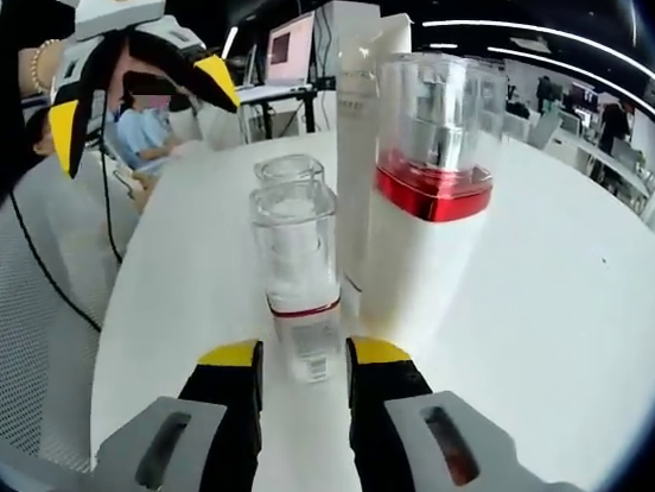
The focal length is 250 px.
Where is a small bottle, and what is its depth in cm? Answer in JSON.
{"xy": [293, 212], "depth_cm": 8.3}
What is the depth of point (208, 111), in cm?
165.4
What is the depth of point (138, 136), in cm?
123.4
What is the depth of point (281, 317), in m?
0.094
